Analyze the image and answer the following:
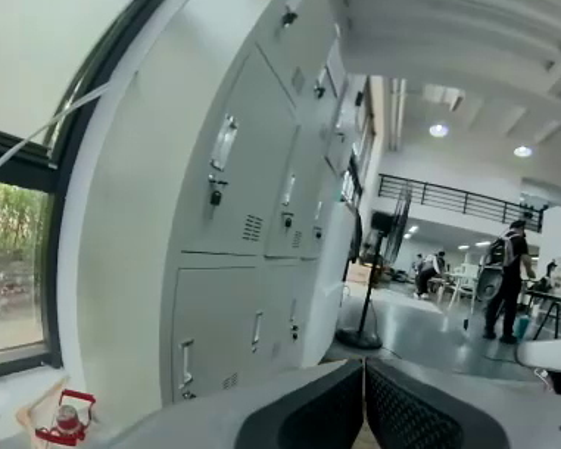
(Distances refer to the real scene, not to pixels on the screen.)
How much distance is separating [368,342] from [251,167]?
1.655 metres

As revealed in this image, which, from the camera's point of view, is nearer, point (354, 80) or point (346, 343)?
point (346, 343)

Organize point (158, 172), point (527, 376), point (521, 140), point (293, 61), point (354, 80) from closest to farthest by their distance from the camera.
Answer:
point (158, 172), point (293, 61), point (527, 376), point (354, 80), point (521, 140)

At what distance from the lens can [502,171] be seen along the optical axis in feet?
12.072

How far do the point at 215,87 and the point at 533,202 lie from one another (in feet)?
22.676

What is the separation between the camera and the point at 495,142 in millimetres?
3764

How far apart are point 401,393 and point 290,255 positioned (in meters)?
0.770

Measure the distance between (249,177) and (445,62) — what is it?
1942 mm

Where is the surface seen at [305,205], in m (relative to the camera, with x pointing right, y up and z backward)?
(0.093, 0.074, -0.861)

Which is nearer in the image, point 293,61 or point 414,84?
point 293,61

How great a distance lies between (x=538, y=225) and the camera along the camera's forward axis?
335.2cm

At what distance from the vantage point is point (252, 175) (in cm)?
55.4

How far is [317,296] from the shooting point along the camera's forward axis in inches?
45.74

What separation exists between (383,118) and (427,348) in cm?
507.8

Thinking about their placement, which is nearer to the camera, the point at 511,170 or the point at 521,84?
the point at 521,84

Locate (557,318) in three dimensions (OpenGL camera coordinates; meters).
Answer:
(3.499, -1.197, -1.259)

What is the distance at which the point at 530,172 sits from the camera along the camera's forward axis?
129.56 inches

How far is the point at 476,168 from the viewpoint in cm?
402.4

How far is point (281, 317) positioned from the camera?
83.5 centimetres

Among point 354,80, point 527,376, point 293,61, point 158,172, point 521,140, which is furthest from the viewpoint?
point 521,140

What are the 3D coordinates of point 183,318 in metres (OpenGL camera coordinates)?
(-0.197, -0.176, -0.424)

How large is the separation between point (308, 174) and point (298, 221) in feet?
0.593

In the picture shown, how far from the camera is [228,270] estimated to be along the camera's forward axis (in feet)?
1.752
